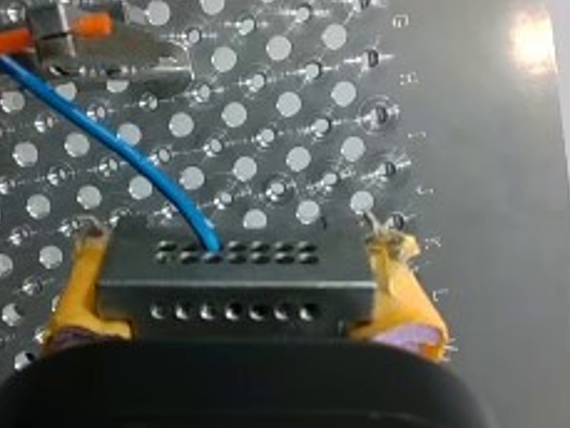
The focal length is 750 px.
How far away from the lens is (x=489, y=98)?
0.977 feet

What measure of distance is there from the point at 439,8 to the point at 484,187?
72 mm

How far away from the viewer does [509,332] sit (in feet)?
1.038

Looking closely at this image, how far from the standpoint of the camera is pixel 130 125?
302 millimetres

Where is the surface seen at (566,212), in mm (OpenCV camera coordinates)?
(113, 0, 310)

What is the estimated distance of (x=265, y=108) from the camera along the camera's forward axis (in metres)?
0.299

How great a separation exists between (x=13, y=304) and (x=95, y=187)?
0.195 feet

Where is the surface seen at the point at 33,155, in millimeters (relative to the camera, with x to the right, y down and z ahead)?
(-98, -23, 288)

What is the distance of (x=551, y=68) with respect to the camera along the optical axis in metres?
0.299

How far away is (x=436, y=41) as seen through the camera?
29.3cm

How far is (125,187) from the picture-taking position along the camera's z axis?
291mm

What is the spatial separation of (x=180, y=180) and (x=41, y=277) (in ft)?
0.224

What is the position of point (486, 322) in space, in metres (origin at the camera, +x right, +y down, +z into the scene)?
(0.083, 0.045, 0.315)

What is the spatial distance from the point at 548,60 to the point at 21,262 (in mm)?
221

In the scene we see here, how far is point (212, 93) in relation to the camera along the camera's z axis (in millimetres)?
298

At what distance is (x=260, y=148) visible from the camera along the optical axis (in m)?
0.302

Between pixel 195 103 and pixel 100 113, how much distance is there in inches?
1.51

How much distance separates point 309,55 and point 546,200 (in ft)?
0.363
